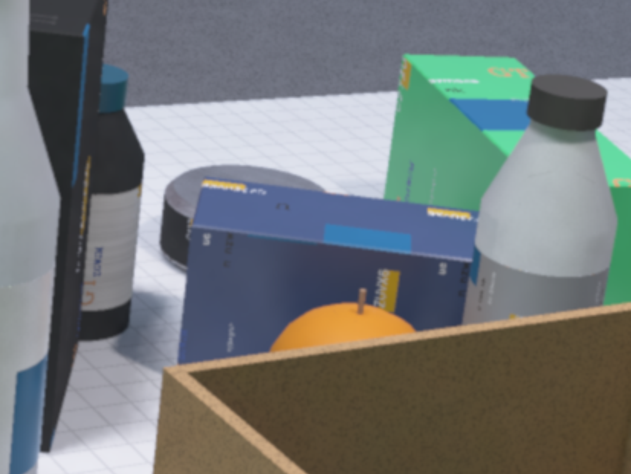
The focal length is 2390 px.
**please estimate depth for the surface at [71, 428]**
around 975 mm

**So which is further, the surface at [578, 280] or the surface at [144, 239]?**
the surface at [144, 239]

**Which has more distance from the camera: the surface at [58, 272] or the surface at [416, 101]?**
the surface at [416, 101]

